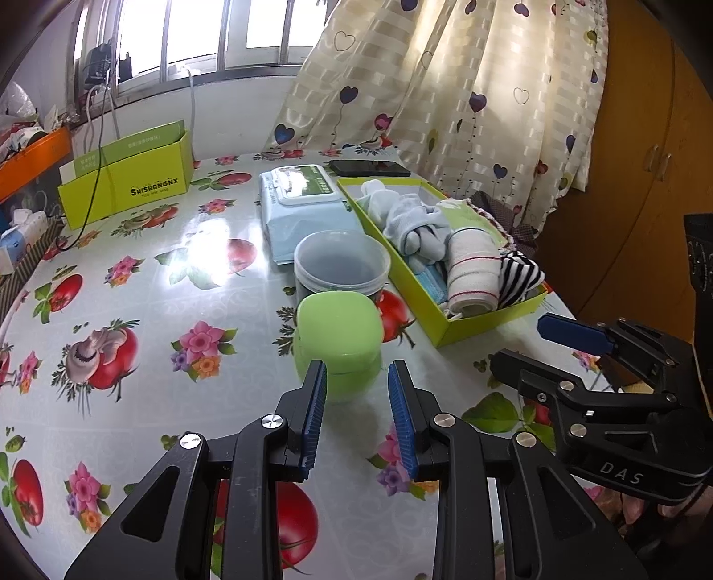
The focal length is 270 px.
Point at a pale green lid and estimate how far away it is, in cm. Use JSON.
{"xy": [340, 327], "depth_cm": 14.8}
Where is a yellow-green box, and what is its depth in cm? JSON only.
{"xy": [444, 331], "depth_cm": 20.7}
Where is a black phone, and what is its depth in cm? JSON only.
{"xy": [347, 167], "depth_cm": 49.6}
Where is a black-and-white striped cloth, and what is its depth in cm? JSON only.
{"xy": [521, 275], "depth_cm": 21.3}
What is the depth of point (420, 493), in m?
0.136
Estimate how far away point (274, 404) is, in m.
0.171
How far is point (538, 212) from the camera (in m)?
0.764
